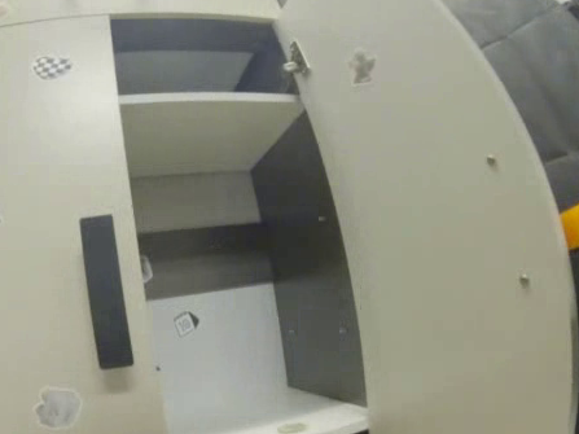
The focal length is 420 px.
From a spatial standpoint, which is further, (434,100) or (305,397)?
(305,397)

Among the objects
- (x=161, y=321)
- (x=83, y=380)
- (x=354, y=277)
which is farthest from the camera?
(x=161, y=321)

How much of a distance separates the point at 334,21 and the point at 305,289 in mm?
439

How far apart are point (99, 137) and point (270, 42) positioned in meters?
0.349

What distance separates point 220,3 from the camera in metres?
0.556

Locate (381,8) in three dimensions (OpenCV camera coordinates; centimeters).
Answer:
(11.7, -25.8, 39.7)

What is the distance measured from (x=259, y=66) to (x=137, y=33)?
0.691 feet

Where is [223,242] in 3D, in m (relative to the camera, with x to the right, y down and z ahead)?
(-0.117, 0.052, 0.727)

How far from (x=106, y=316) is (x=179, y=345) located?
33.4 cm

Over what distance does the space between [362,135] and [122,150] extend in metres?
0.268

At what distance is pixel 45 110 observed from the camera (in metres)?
0.404

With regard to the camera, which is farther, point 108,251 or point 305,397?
point 305,397

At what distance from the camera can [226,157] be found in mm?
706

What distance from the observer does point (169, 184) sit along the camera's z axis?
714 mm

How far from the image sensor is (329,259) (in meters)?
0.570

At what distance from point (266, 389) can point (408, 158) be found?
52.2cm

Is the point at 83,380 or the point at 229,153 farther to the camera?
the point at 229,153

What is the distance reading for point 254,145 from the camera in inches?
27.10

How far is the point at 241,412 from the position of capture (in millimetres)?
565

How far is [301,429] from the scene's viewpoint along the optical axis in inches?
17.42

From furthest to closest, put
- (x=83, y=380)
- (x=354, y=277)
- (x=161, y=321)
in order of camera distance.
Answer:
(x=161, y=321) → (x=354, y=277) → (x=83, y=380)

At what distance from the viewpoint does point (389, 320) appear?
44.4 centimetres

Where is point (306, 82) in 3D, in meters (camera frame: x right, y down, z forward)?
(0.033, -0.209, 0.547)
